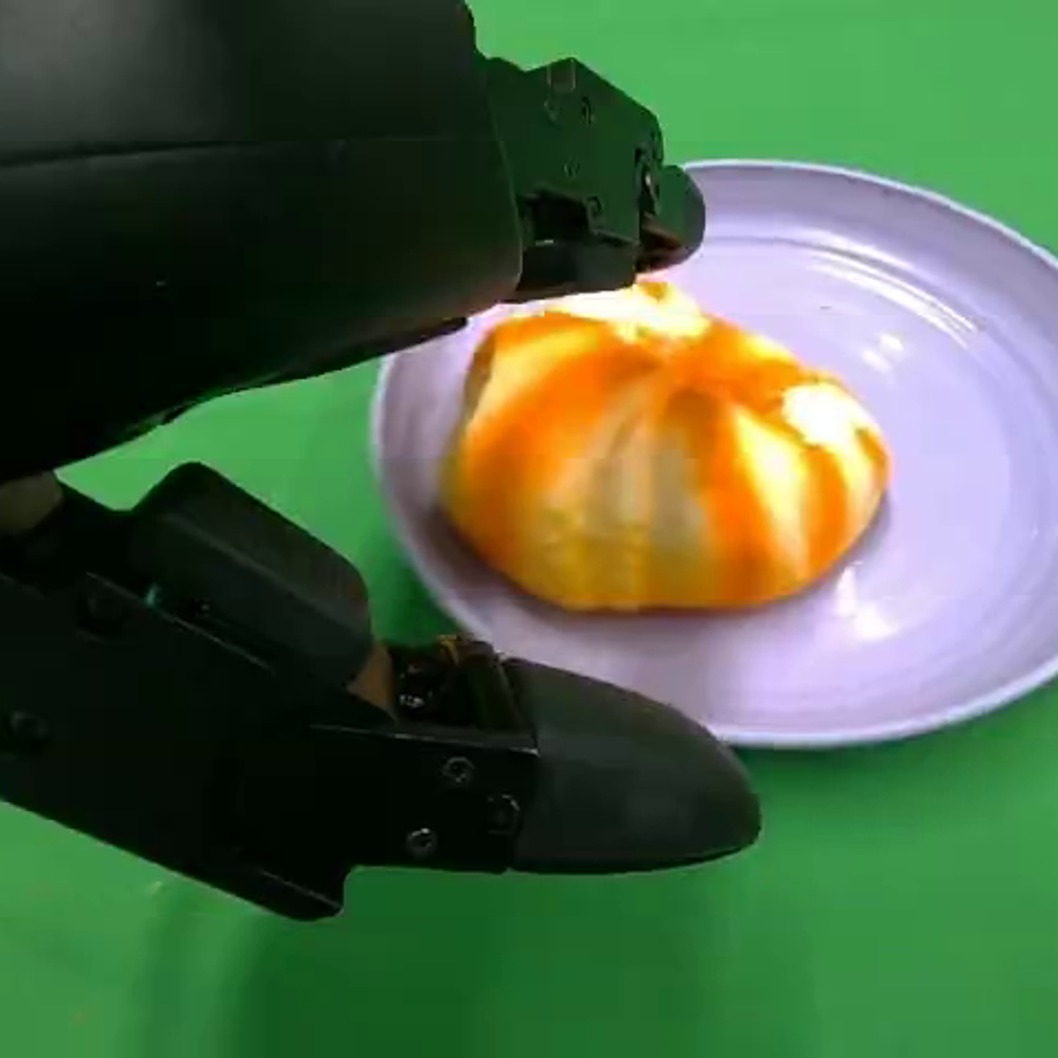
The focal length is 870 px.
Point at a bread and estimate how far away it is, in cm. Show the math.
Location: (660, 463)
Edges: (471, 365), (827, 569)
Size in pixels = √((827 - 471)² + (569 - 365)²) = 410 px
Real size ≈ 9.9 cm
Depth = focal length · real size / size in pixels = 870 · 9.9 / 410 = 21.0 cm
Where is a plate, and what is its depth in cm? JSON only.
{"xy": [1012, 554], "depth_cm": 21.3}
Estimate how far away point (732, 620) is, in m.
0.210
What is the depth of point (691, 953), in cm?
17.1
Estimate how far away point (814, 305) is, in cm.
27.1
